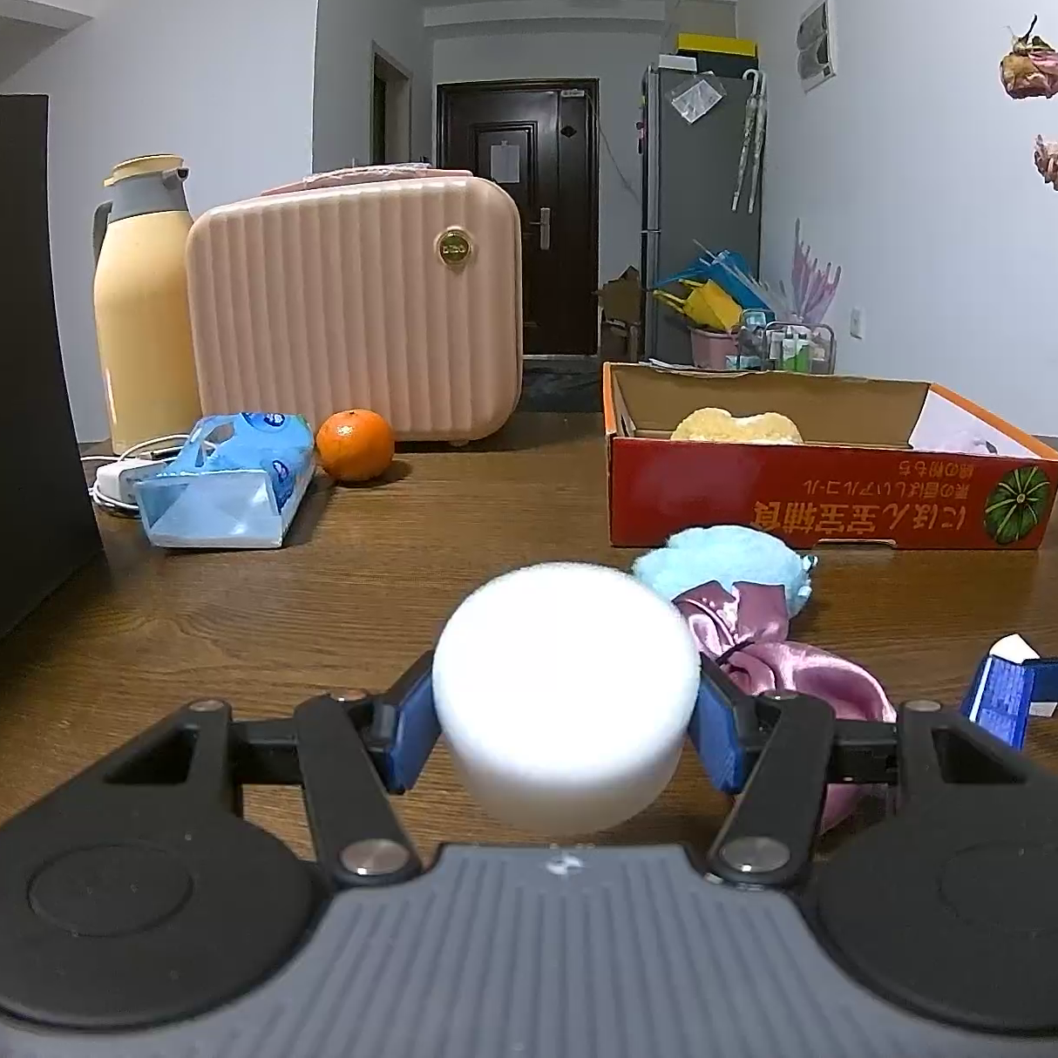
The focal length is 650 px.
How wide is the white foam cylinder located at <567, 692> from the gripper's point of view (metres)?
approx. 0.051 m
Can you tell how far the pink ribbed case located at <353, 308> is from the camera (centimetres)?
approx. 51.0 cm
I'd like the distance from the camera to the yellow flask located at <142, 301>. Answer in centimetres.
approx. 51.1 cm
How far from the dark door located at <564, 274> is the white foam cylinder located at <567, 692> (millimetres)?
approx. 4841 mm
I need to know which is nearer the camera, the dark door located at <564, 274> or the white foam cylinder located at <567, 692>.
the white foam cylinder
